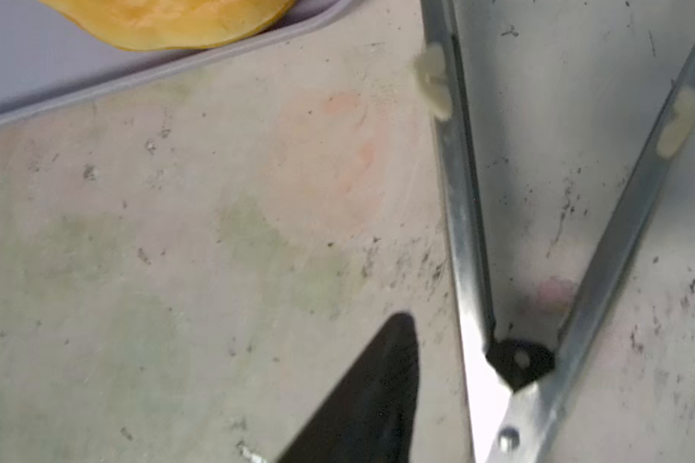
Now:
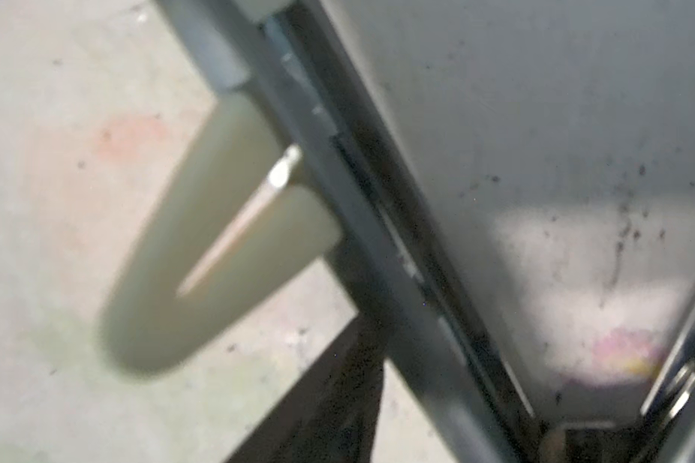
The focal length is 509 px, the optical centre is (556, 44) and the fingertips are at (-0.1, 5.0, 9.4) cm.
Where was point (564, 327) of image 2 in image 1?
[525, 268]
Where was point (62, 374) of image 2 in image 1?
[222, 244]
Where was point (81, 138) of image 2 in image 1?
[317, 98]
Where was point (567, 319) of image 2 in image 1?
[527, 262]
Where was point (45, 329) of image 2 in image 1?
[233, 208]
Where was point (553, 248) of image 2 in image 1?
[527, 210]
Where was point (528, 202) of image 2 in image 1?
[520, 177]
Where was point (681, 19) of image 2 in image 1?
[603, 96]
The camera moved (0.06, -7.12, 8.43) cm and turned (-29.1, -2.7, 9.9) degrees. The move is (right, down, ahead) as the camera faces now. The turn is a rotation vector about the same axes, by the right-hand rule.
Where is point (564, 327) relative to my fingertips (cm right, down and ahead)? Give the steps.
Match in image 1: (525, 268)
Lens distortion: small
Corrected for the turn = (525, 268) rotated by (29.1, 2.7, -9.9) degrees = (565, -3)
Parallax in y = -3 - 327 = -330 px
Pixels from centre = -3 - 44 = -47 px
Depth = (focal length * move down - pixels from centre * move ahead) / parallax = (509 * (-7.12) - (-47) * 8.43) / (-330) = (-3624.08 - (-396.21)) / (-330) = -3227.87 / (-330) = 9.8 cm
Right of the camera ≈ 0.1 cm
Down from the camera ≈ 5.1 cm
Offset = (right, down, depth) - fingertips = (0.1, 5.1, 9.8) - (-0.1, 5.0, 9.4) = (0.2, 0.1, 0.4) cm
Would the fingertips close on that exact spot? yes
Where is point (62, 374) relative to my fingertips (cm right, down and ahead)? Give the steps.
Match in image 1: (222, 244)
Lens distortion: small
Corrected for the turn = (222, 244) rotated by (29.1, 2.7, -9.9) degrees = (295, 21)
Parallax in y = 21 - 374 = -353 px
Pixels from centre = 21 - 44 = -23 px
Depth = (focal length * move down - pixels from centre * move ahead) / parallax = (509 * (-7.12) - (-23) * 8.43) / (-353) = (-3624.08 - (-193.89)) / (-353) = -3430.19 / (-353) = 9.7 cm
Right of the camera ≈ -9.5 cm
Down from the camera ≈ 5.9 cm
Offset = (right, down, depth) - fingertips = (-9.5, 5.9, 9.7) - (-0.1, 5.0, 9.4) = (-9.4, 0.9, 0.3) cm
Would the fingertips close on that exact spot? no
